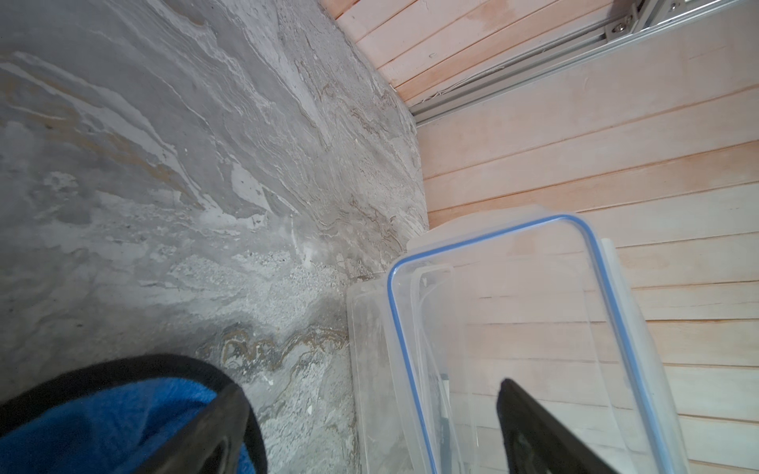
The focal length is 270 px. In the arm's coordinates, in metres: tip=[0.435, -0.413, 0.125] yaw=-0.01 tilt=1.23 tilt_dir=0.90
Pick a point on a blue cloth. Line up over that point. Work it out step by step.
Blue cloth: pixel (101, 433)
Going straight down, the gripper lands at: (207, 380)
Gap right in the image ≈ -0.052 m
Gap up in the image ≈ -0.009 m
Image right, in the arm's axes = (cos(yaw), sin(yaw)) = (cos(-0.01), sin(-0.01)) = (1.000, -0.010)
Image up, in the arm's axes = (-sin(yaw), cos(yaw)) = (0.010, 1.000)
Move = gap right × image right + gap up × image up = -0.052 × (1.000, -0.010) + (-0.009) × (0.010, 1.000) = (-0.052, -0.008) m
Target = tip + move = (0.435, -0.413) + (-0.052, -0.008) = (0.383, -0.421) m
Distance to move = √((-0.052)² + (-0.008)²) = 0.053 m
Already lined up (within 0.02 m)? 0.053 ≥ 0.02, so no
